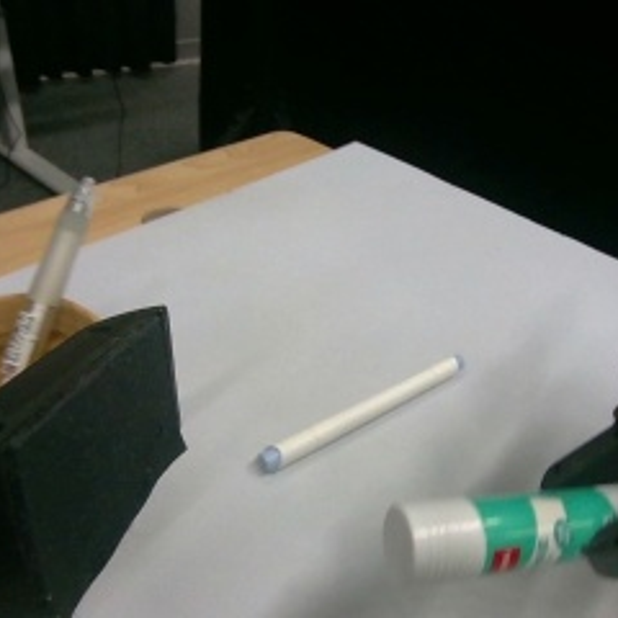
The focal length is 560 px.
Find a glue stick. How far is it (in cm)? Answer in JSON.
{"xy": [457, 536], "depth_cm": 17.5}
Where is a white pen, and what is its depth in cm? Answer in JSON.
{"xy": [333, 428], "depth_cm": 29.4}
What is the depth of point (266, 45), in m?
1.388
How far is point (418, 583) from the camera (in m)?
0.175
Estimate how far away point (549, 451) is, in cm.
32.8
